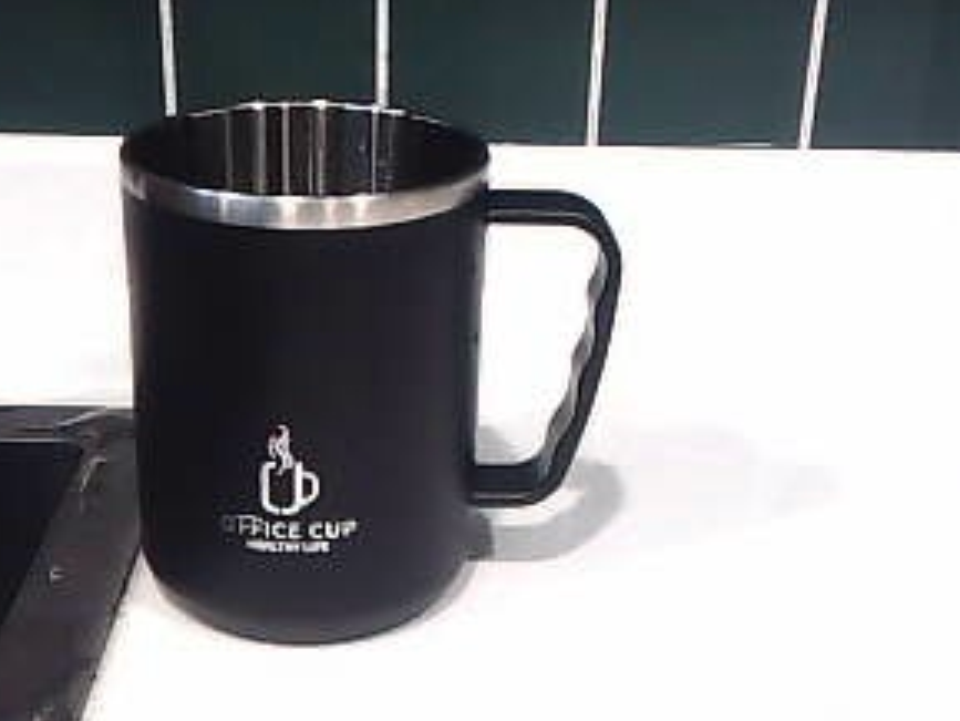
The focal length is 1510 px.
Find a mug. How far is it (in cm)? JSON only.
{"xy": [300, 234], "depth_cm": 30.9}
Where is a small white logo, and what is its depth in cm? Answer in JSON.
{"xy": [287, 483], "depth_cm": 33.3}
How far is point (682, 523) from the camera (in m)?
0.41
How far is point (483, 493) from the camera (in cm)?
37.1
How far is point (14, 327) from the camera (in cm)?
52.9
